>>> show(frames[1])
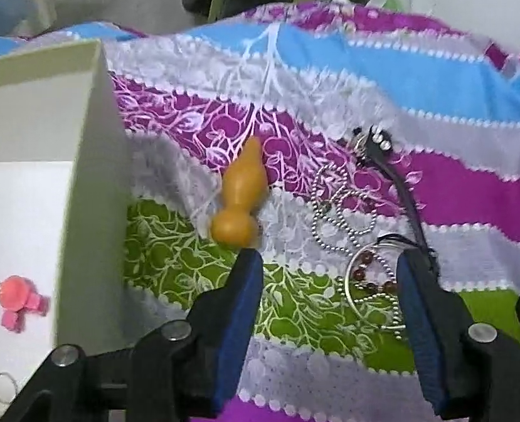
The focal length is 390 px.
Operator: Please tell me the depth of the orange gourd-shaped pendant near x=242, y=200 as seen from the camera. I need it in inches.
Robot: about 9 inches
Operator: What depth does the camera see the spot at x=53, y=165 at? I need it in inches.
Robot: about 10 inches
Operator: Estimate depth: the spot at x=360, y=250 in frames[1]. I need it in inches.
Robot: about 10 inches
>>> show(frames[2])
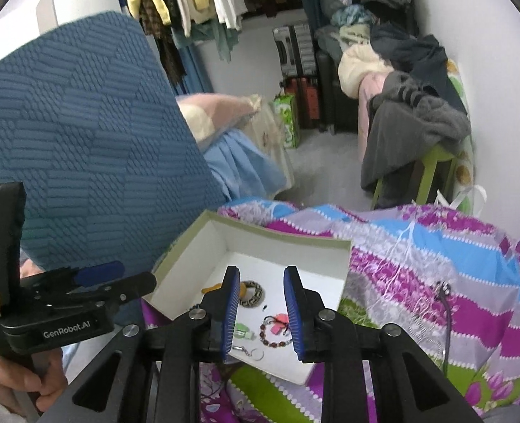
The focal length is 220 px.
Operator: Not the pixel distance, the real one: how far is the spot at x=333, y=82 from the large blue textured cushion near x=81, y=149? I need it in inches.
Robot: about 56 inches
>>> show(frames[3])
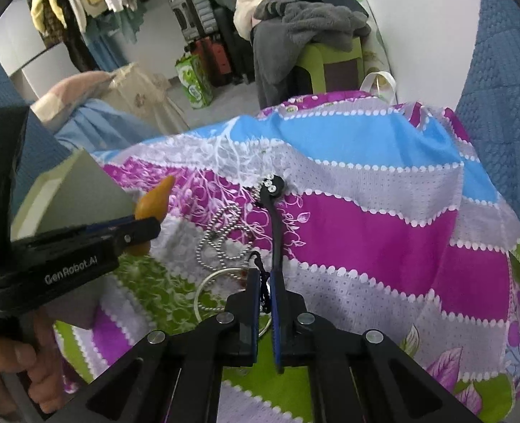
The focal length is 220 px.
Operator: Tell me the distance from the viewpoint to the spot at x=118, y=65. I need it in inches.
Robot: about 62 inches
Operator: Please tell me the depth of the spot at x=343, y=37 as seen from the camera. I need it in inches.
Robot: about 15 inches
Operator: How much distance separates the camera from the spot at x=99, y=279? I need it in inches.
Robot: about 7 inches
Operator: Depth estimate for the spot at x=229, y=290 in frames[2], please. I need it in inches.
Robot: about 4 inches
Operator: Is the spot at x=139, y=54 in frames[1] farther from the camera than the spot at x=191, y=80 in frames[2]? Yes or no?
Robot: no
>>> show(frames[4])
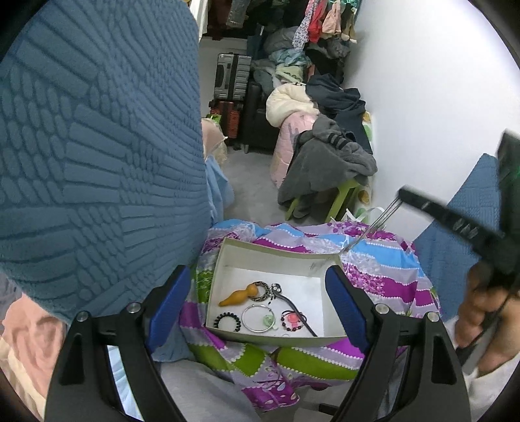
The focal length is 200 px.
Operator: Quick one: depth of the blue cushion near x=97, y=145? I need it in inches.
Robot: about 4 inches
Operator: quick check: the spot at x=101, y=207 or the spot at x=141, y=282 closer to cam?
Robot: the spot at x=101, y=207
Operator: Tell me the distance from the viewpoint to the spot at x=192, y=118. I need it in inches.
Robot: about 10 inches
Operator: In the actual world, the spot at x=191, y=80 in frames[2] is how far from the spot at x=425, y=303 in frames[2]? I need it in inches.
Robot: about 99 inches
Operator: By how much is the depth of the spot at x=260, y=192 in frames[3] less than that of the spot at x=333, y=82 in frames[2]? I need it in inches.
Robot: 39 inches
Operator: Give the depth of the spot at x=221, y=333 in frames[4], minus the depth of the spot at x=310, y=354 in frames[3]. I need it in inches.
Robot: 8 inches
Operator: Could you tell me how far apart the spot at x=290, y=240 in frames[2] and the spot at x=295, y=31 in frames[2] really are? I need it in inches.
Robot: about 57 inches
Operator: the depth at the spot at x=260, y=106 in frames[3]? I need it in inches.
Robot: about 32 inches
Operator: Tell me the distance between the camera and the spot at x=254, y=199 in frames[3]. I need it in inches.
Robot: about 8 inches
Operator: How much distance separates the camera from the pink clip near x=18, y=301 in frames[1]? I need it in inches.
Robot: about 8 inches
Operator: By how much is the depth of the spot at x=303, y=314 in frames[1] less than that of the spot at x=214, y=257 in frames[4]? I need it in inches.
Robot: 5 inches
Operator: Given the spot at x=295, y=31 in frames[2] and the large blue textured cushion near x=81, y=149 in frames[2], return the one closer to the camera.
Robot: the large blue textured cushion near x=81, y=149 in frames[2]
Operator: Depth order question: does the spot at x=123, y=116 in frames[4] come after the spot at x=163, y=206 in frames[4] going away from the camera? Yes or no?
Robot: no
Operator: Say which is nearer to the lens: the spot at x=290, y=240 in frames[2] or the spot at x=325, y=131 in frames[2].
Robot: the spot at x=290, y=240 in frames[2]
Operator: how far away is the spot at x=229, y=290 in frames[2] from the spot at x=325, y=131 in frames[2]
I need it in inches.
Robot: about 66 inches
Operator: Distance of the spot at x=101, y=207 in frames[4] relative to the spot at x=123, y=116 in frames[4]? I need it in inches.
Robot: about 3 inches
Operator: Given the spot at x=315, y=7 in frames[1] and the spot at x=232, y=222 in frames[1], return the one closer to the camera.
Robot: the spot at x=232, y=222 in frames[1]
